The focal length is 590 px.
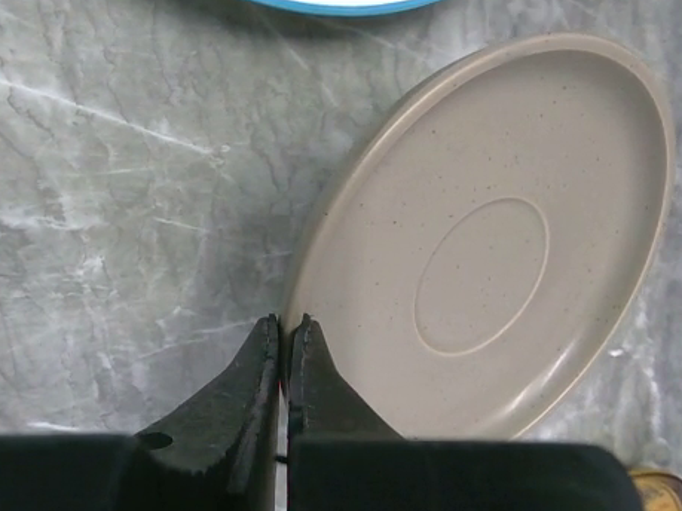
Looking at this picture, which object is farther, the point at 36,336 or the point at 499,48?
the point at 36,336

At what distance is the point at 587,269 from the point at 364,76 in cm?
9.9

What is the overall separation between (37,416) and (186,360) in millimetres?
49

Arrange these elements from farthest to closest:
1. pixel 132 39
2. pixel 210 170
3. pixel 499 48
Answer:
pixel 210 170
pixel 132 39
pixel 499 48

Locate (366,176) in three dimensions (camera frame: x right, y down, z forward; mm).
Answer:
(5, -17, 126)

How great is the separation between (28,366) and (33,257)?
1.38 inches

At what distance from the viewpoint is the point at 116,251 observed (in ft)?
0.57

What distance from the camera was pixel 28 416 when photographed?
6.99 inches

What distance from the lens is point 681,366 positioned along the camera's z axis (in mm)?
315

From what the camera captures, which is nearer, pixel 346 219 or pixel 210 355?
pixel 346 219

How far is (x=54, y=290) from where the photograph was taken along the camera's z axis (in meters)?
0.17

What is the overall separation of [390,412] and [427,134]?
85 millimetres

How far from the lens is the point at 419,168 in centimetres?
14.4

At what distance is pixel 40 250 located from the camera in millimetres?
165

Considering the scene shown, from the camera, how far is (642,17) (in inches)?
9.15

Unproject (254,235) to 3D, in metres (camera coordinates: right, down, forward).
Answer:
(-0.028, -0.007, 0.191)

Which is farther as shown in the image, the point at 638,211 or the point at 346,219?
the point at 638,211

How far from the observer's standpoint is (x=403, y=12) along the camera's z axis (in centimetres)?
19.0

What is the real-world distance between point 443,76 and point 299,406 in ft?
0.26

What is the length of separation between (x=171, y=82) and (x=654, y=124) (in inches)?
5.59

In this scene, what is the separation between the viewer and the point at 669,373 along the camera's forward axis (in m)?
0.31

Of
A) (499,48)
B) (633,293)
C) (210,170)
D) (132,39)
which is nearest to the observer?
(499,48)

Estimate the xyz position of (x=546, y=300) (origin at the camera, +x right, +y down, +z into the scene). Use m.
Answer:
(0.068, 0.015, 0.199)
